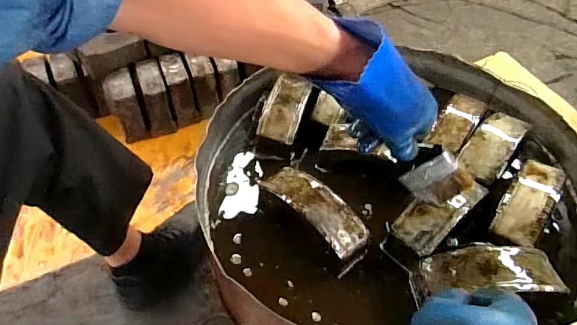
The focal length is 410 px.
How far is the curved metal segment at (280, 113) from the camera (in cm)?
67.4
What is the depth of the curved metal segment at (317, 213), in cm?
54.4
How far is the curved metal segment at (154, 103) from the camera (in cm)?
119.4
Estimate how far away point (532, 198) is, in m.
0.538
